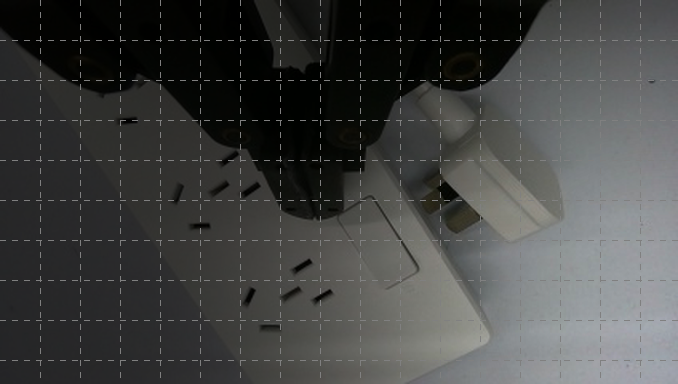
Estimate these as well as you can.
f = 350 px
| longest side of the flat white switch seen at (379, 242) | 3cm |
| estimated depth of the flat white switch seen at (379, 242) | 11cm |
